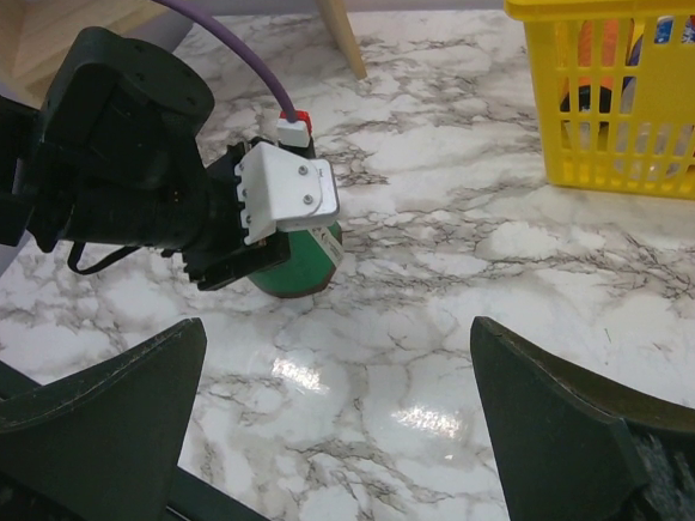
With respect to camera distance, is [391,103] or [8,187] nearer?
[8,187]

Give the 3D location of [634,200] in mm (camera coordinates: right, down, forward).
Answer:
(283, -59, 457)

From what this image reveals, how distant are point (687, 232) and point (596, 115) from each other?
15.2 cm

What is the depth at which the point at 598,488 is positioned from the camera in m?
0.071

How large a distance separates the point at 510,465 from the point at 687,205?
444 mm

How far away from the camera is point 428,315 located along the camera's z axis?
46.5 centimetres

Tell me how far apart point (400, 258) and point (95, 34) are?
0.348 meters

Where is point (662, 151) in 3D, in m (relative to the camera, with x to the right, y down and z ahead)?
(0.270, -0.093, 0.396)

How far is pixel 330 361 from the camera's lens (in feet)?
1.555

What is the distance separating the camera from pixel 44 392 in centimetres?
8.9

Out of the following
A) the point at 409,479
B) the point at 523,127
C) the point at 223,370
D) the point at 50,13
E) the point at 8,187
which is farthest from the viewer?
the point at 50,13

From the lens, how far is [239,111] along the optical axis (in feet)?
2.413

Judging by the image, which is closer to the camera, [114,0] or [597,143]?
[597,143]

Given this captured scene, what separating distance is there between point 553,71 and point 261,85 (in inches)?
20.19

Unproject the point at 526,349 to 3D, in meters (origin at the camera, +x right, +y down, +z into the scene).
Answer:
(0.043, 0.021, 0.110)

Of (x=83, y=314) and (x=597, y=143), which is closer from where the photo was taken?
(x=597, y=143)

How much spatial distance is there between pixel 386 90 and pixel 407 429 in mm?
454

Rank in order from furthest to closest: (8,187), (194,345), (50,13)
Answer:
(50,13), (8,187), (194,345)

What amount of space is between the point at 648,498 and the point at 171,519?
1.612ft

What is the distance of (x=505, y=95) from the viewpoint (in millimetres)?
580

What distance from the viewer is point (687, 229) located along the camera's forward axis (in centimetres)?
42.6

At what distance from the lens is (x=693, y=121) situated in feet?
1.153

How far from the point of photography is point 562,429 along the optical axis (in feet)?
0.271
